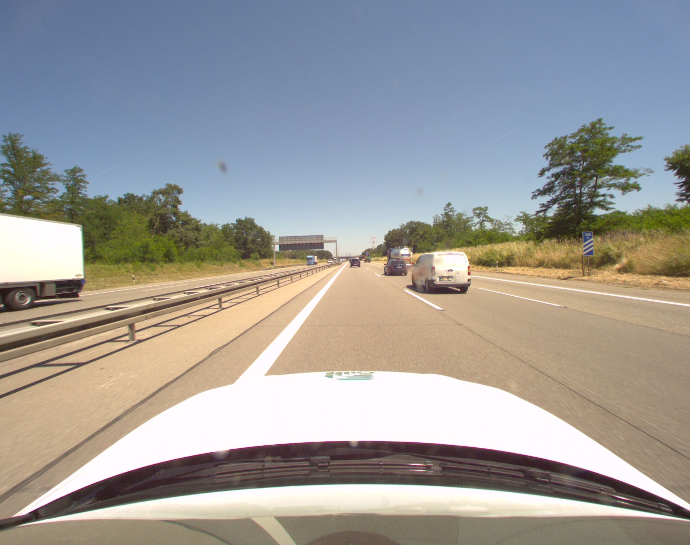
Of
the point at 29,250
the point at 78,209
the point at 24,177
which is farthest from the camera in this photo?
the point at 78,209

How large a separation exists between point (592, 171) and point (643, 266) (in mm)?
20151

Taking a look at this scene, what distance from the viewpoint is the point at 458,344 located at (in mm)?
5515

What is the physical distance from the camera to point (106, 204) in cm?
4803

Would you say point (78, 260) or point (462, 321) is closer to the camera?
point (462, 321)

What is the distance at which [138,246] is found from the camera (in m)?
41.4

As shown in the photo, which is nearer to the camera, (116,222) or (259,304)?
(259,304)

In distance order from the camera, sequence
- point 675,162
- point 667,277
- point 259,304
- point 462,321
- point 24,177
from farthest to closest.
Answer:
point 675,162, point 24,177, point 667,277, point 259,304, point 462,321

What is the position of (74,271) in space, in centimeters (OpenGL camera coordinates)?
(-1394, 6, -1573)

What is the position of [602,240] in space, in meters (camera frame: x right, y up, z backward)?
(18.68, 2.30, -21.94)

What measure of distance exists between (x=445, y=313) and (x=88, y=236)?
18932mm

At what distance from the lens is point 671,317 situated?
7.40 metres

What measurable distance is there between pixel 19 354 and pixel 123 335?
3142 millimetres

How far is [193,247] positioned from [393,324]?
72033mm

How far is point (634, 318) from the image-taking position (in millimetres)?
7399

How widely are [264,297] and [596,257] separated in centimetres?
2178

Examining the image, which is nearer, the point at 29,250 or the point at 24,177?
the point at 29,250

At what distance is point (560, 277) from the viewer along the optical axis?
20480mm

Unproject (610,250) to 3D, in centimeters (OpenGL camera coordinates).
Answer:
(1696, 140, -1940)

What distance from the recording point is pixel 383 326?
695 cm

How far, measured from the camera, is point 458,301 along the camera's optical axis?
35.1ft

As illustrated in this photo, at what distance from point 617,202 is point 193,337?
43.2 m

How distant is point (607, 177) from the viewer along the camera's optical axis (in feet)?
108
